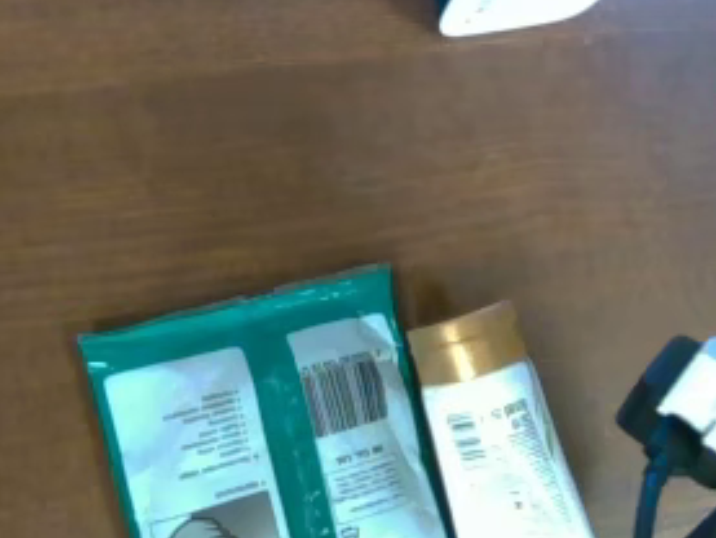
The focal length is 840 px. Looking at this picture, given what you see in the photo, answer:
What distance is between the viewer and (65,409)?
351mm

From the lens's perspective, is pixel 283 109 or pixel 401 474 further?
pixel 283 109

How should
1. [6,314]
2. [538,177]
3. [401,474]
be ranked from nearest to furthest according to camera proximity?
[6,314]
[401,474]
[538,177]

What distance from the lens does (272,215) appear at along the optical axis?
1.279 feet

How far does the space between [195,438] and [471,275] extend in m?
0.154

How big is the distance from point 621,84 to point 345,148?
15.8 cm

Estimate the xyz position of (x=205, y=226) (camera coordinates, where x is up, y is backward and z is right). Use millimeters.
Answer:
(19, -380, -70)

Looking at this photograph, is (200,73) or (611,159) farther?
(611,159)

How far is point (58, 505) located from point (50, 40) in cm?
20.7

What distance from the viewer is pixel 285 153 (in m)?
0.396

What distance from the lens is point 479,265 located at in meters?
0.415

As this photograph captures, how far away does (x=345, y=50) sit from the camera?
0.413 meters

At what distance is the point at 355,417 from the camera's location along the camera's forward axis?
0.371m

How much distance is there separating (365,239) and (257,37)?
110 mm

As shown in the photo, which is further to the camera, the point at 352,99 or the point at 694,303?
the point at 694,303

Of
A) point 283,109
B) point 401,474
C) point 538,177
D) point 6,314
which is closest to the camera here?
point 6,314

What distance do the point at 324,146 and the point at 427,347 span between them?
0.358 feet

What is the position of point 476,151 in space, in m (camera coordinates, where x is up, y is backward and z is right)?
(0.059, -0.424, 0.058)

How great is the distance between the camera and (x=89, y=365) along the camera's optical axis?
0.349 meters

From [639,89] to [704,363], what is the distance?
0.213 m

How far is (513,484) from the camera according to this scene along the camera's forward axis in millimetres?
361

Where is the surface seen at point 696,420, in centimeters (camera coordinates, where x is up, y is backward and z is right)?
(-4.9, -27.9, 10.9)

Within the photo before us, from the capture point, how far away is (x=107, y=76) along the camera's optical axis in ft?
1.241
